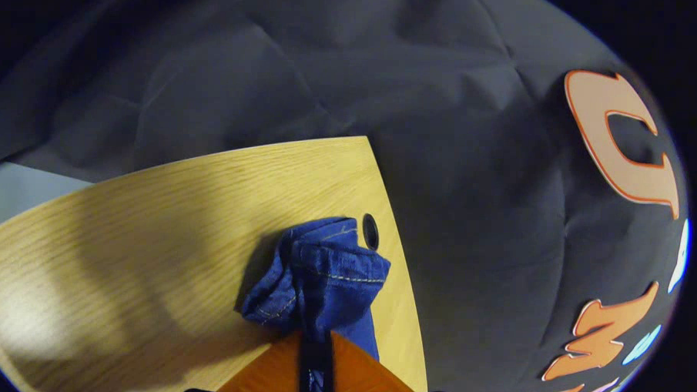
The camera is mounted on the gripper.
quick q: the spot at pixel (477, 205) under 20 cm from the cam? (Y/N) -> N
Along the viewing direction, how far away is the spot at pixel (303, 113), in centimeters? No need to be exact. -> Its depth is about 36 cm.
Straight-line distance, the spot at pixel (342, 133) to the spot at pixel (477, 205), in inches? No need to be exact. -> About 11 in apart.
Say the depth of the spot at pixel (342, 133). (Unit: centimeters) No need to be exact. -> It's roughly 41 cm from the lens.
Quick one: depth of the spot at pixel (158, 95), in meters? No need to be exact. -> Around 0.26 m.
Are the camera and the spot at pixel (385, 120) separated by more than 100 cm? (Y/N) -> N
